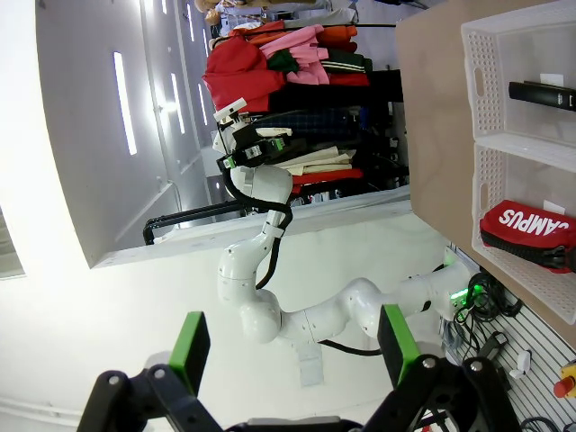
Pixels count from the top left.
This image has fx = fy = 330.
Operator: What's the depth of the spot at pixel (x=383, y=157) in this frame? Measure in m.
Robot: 2.72 m
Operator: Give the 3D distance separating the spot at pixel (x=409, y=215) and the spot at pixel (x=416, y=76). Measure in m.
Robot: 1.37 m
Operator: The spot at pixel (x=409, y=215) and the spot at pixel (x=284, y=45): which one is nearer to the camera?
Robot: the spot at pixel (x=284, y=45)
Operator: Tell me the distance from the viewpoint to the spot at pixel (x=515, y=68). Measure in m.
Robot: 0.42 m
